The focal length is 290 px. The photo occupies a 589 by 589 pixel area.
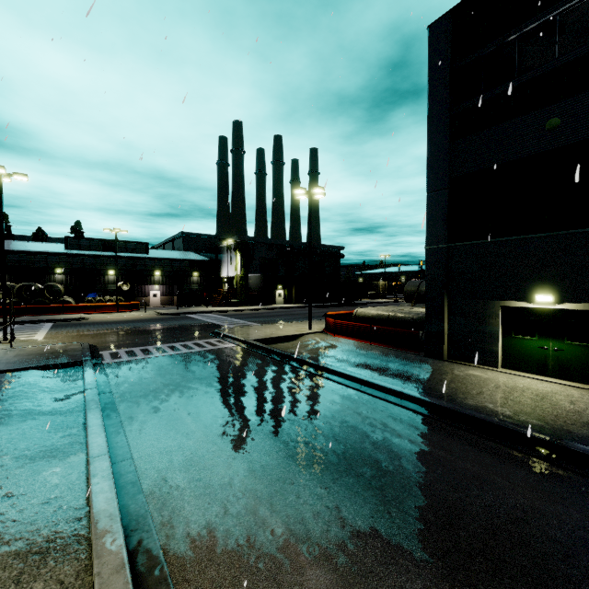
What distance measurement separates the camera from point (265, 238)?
151 ft

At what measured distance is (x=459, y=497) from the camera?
4.83 m

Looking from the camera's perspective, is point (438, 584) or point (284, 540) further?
point (284, 540)

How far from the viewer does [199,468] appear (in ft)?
18.4

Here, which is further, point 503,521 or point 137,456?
point 137,456

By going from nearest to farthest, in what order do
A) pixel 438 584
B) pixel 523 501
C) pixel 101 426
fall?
pixel 438 584 < pixel 523 501 < pixel 101 426

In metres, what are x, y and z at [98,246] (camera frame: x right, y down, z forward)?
(-29.47, -7.28, 44.38)

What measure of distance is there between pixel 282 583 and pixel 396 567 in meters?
1.41

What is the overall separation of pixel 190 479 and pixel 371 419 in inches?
178

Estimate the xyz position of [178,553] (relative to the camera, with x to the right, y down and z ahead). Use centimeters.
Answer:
(-151, 337, 383)

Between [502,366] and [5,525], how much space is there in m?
14.4

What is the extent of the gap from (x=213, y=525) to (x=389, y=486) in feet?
9.68

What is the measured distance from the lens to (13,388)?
963cm

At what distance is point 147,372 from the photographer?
11859mm

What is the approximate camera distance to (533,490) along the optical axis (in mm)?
4980

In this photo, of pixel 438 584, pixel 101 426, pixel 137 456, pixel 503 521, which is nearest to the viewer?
pixel 438 584

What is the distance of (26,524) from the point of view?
14.4 feet

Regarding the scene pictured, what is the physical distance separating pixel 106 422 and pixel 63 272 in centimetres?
4199

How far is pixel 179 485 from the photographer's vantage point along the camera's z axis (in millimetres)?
5137

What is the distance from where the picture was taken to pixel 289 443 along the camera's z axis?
651 centimetres

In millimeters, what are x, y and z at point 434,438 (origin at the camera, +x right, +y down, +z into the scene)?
(3189, 3273, 6691)

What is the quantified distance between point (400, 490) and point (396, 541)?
1070 mm

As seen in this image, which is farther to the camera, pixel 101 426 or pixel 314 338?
pixel 314 338
